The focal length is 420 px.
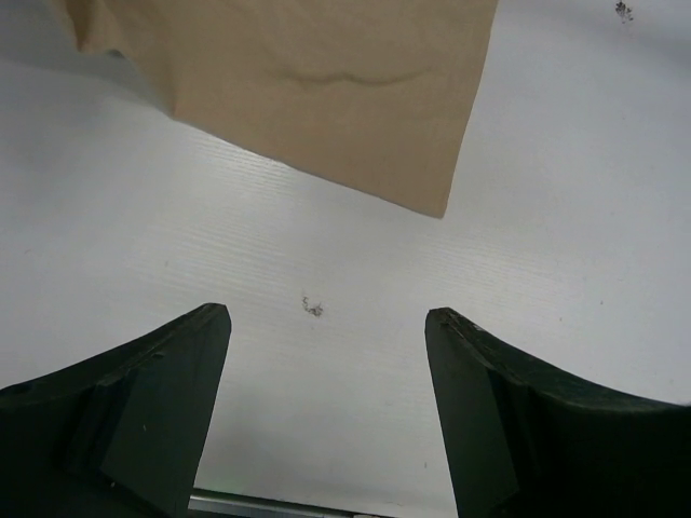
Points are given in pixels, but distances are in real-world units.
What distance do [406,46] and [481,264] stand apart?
173mm

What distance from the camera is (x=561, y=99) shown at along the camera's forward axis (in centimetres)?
33.5

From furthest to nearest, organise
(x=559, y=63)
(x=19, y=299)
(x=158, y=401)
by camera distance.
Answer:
1. (x=559, y=63)
2. (x=19, y=299)
3. (x=158, y=401)

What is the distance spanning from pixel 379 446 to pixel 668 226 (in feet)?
0.983

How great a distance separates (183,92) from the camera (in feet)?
0.941

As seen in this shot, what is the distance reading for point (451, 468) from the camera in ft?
0.383

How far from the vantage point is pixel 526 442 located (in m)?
0.071

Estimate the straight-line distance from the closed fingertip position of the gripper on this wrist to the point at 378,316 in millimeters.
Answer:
167

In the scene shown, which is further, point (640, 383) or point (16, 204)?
point (640, 383)

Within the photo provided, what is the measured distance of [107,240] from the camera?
0.931 feet

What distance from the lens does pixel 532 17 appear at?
0.331m

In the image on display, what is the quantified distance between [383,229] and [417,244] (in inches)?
1.10

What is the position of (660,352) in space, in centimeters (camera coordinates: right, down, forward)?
(26.5, 7.2, 34.7)

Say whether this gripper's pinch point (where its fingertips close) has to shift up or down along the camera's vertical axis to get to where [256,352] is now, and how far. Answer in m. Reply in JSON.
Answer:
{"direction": "down", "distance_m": 0.045}

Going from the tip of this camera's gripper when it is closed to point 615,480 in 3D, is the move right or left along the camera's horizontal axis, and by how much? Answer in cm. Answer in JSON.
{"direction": "right", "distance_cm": 4.0}

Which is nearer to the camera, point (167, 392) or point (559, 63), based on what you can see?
point (167, 392)

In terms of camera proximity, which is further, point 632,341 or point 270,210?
point 632,341

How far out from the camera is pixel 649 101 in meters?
0.346

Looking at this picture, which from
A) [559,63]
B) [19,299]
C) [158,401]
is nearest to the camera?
[158,401]

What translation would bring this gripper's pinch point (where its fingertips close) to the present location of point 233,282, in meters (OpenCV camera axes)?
(-0.070, -0.005, 0.147)

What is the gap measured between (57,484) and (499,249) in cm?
31.4

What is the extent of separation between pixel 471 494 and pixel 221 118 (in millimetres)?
274

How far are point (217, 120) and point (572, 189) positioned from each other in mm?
278

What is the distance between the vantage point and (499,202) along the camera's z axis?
32.7 cm

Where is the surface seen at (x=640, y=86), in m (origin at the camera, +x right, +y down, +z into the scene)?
(0.248, -0.148, 0.345)

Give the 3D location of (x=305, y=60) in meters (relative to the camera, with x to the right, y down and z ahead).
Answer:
(-0.026, -0.145, 0.299)

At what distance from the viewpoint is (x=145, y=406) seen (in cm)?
8.8
